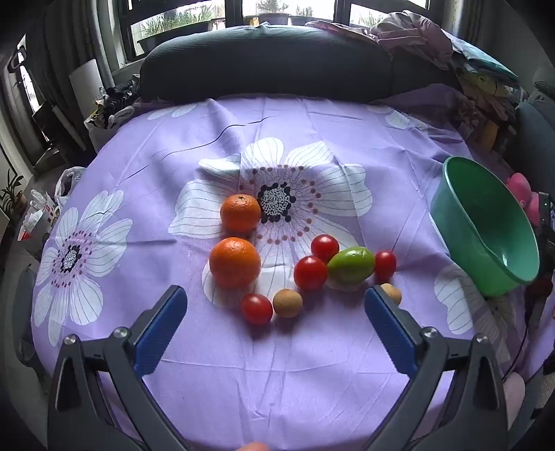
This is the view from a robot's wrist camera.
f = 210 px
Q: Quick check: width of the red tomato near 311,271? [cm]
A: Something like 3.0 centimetres.
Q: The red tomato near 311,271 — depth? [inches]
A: Somewhere near 7.0 inches.
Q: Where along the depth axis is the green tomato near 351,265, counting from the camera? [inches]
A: I'd say 7.0 inches.
